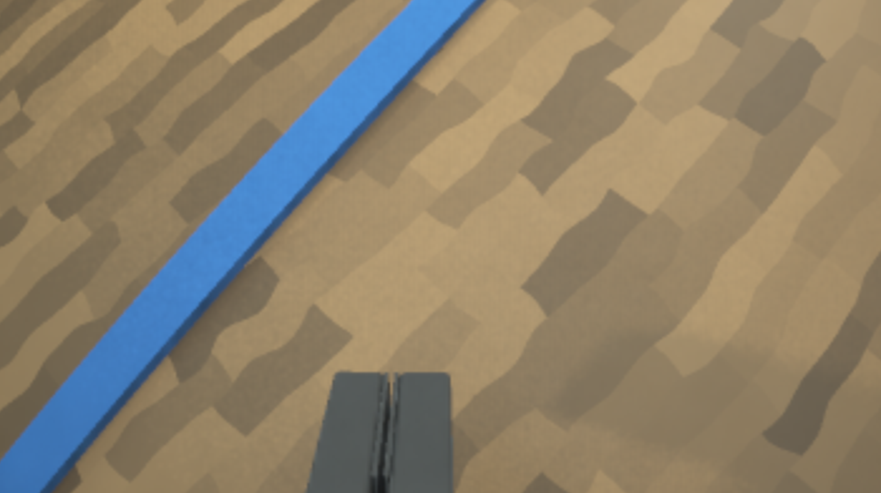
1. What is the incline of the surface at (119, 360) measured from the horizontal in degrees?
0°
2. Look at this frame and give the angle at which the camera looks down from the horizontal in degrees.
66°
